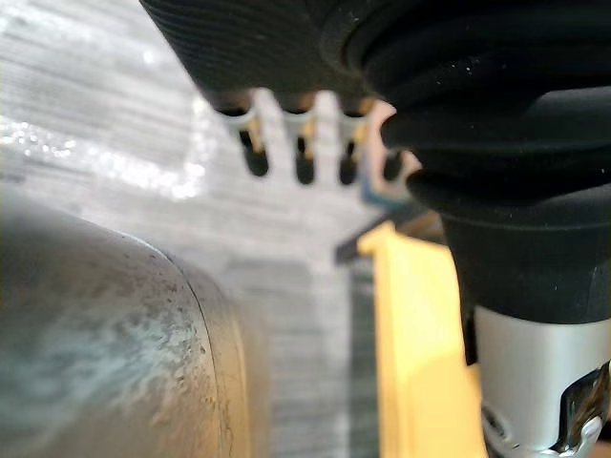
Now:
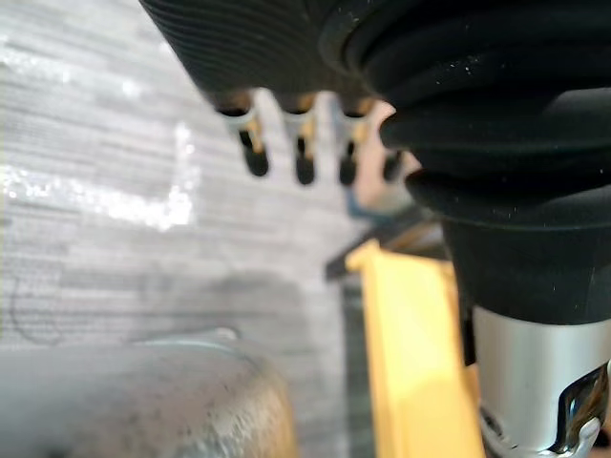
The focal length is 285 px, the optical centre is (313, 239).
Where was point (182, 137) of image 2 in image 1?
[199, 109]
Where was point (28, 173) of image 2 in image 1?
[43, 132]
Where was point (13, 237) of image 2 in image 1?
[26, 194]
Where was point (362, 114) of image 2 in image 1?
on the gripper
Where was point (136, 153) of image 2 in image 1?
[152, 120]
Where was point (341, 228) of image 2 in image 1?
[353, 212]
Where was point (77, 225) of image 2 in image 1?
[91, 188]
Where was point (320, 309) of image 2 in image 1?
[328, 292]
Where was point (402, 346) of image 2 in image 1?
[412, 330]
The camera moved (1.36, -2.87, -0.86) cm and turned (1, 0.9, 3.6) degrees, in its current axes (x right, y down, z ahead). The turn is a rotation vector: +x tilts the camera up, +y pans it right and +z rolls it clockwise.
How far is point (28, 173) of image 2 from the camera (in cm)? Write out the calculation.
In image 1: (43, 132)
Lens distortion: small
Without the rotation = (43, 132) rotated by (-1, -0.9, -3.6) degrees = (30, 153)
Parallax in y = 153 - 173 = -20 px
Pixels from centre = 153 - 239 = -86 px
Depth = (focal length * move down - pixels from centre * move ahead) / parallax = (285 * (-2.87) - (-86) * (-0.86)) / (-20) = (-817.95 - 73.96) / (-20) = -891.91 / (-20) = 44.6 cm
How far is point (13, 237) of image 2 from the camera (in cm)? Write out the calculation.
In image 1: (26, 194)
Lens distortion: small
Without the rotation = (26, 194) rotated by (-1, -0.9, -3.6) degrees = (15, 217)
Parallax in y = 217 - 237 = -20 px
Pixels from centre = 217 - 239 = -22 px
Depth = (focal length * move down - pixels from centre * move ahead) / parallax = (285 * (-2.87) - (-22) * (-0.86)) / (-20) = (-817.95 - 18.92) / (-20) = -836.87 / (-20) = 41.8 cm
